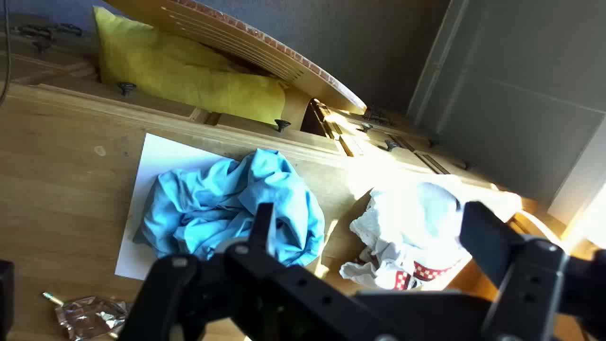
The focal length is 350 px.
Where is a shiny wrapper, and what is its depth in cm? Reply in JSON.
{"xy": [89, 315], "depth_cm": 64.2}
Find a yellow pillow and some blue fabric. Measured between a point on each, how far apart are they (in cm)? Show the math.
Yellow pillow: at (184, 71), depth ≈ 76.8 cm
Blue fabric: at (227, 203), depth ≈ 53.6 cm
Offset in the image plane ≈ 31.0 cm
Depth offset = 76.8 − 53.6 = 23.2 cm
Straight-line distance = √(offset in the image plane² + depth offset²) = √(31.0² + 23.2²) = 38.7 cm
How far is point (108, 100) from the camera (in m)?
0.533
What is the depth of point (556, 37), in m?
0.769
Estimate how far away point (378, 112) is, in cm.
119.9
